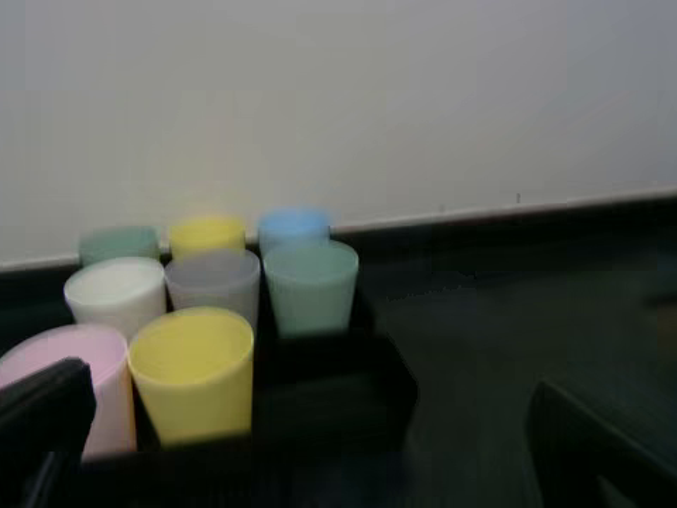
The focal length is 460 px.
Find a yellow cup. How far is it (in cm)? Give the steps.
Location: (191, 347)
Edges: (184, 310), (204, 439)
Span in the image = √((204 − 184)² + (439 − 310)²) = 131 px
True span ≈ 8.0 cm
Distance from the camera = focal length × true span / span in the image = 460 × 8.0 / 131 = 28.1 cm
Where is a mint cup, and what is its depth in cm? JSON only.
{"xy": [310, 268], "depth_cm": 39.7}
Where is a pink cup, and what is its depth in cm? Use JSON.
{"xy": [93, 343], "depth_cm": 29.3}
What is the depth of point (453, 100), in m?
0.499
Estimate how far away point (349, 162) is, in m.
0.503
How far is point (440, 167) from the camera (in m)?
0.527
